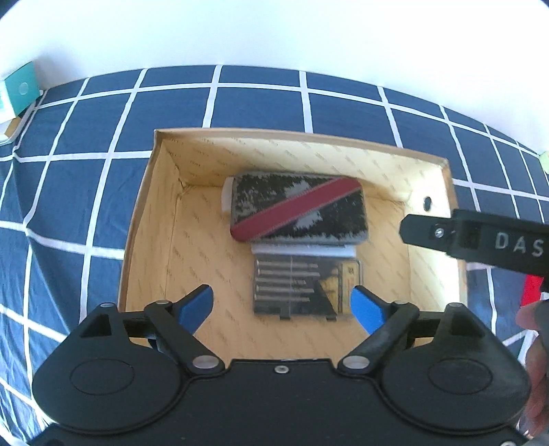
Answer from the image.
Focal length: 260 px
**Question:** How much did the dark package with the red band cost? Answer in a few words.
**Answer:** can't tell from the photo

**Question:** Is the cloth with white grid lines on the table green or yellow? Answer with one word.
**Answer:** Blue

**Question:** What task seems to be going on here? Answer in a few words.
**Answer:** packing or unpacking a box

**Question:** For pixel (146,318) and pixel (158,220), which is farther from the camera?
**Answer:** pixel (158,220)

